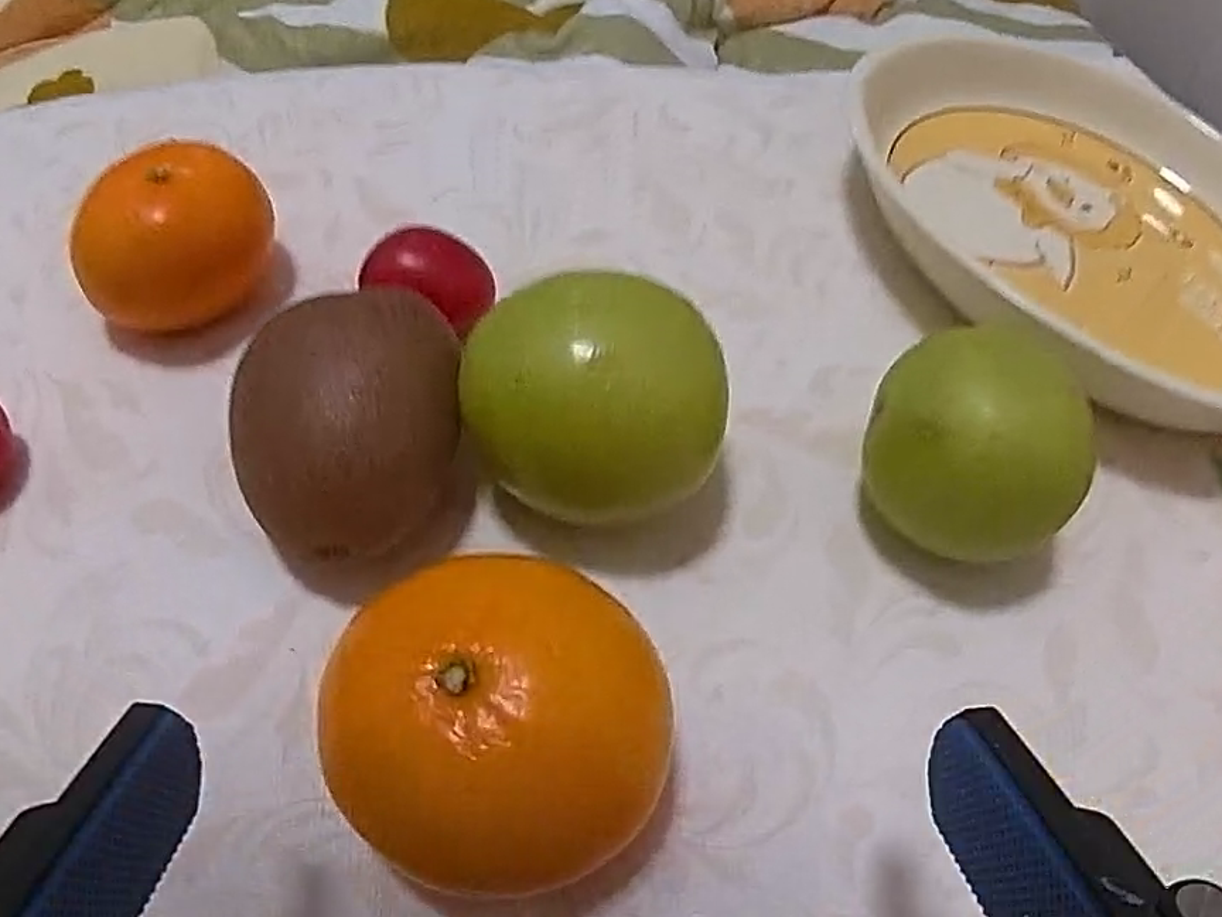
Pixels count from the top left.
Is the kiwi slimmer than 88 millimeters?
yep
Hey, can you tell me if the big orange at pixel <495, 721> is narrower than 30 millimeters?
nope
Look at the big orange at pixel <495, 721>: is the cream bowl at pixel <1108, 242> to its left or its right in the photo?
right
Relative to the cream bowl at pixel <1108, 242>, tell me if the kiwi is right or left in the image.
left
